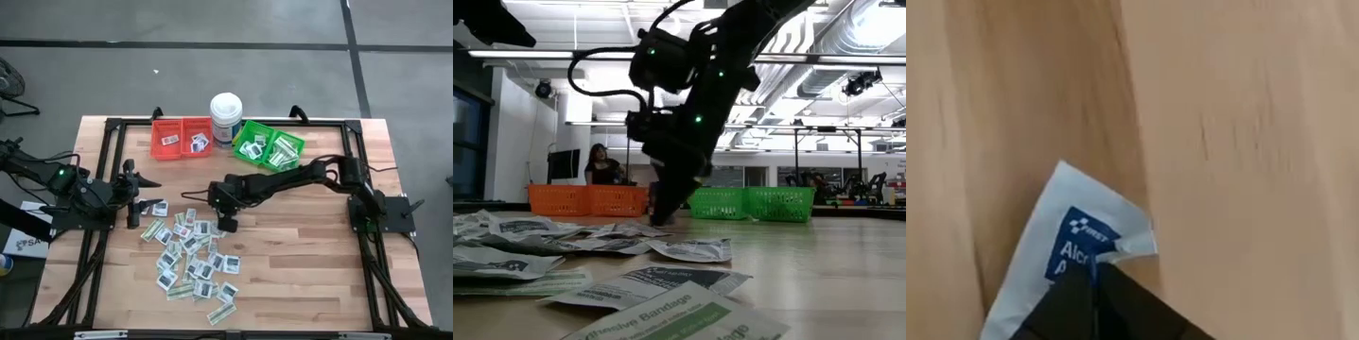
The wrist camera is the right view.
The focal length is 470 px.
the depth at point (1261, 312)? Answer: 119 mm
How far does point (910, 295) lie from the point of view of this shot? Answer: 101 mm
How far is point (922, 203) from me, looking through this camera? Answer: 104 mm
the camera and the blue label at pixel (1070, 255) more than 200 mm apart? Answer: No
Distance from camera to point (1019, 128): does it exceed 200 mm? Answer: No
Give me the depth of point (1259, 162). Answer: 124 mm
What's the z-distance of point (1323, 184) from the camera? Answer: 127 mm
